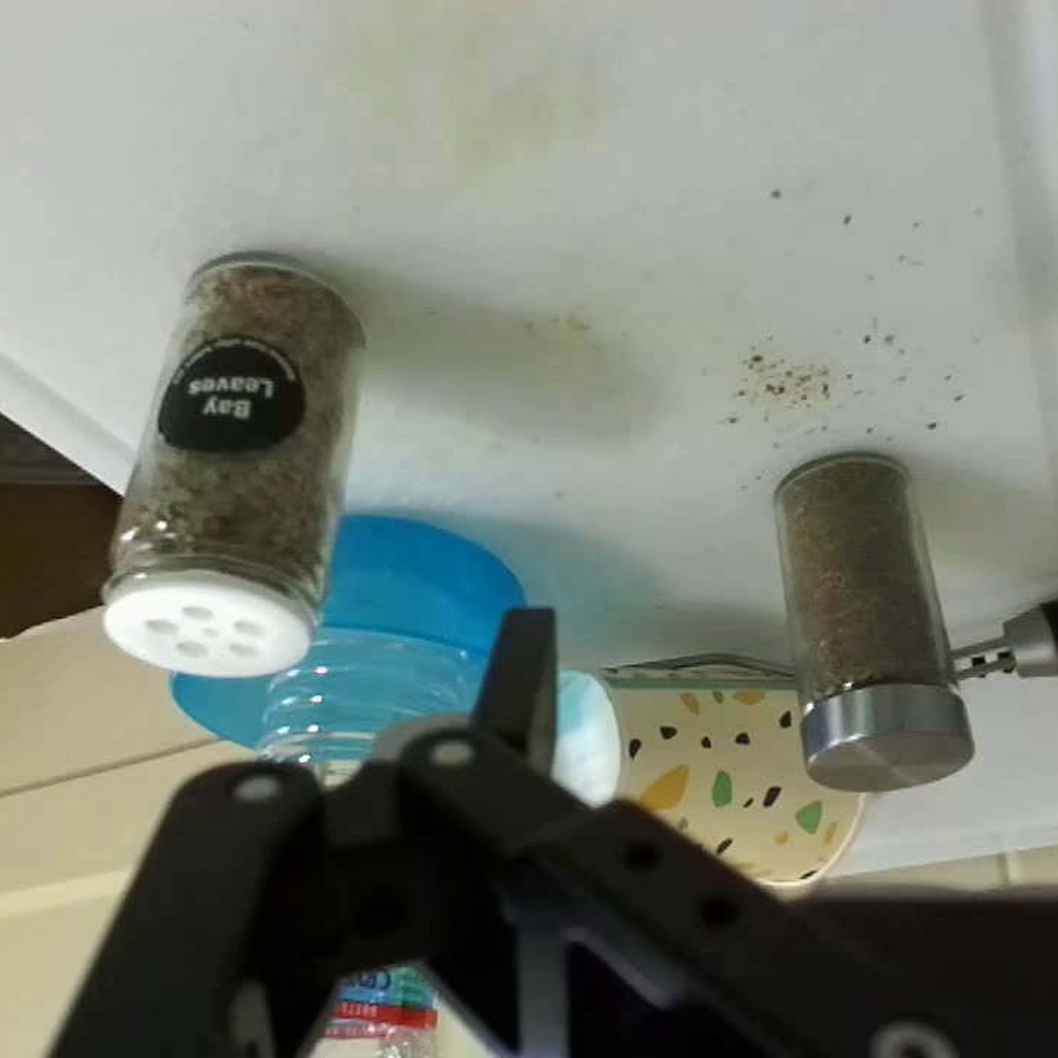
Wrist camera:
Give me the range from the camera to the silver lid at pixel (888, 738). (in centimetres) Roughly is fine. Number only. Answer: 27
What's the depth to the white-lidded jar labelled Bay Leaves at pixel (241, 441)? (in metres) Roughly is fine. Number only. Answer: 0.22
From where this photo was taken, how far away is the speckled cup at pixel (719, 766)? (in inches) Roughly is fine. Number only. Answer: 14
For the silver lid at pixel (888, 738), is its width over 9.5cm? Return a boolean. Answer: False
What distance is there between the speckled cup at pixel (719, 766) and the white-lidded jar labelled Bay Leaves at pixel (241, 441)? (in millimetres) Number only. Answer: 205
